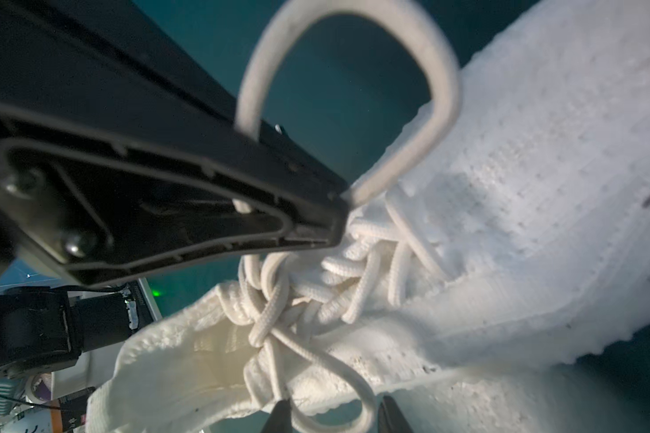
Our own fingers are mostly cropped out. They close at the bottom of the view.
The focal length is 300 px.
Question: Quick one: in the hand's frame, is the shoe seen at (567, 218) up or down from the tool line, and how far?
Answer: 5.8 centimeters up

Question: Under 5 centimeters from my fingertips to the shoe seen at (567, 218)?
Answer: no

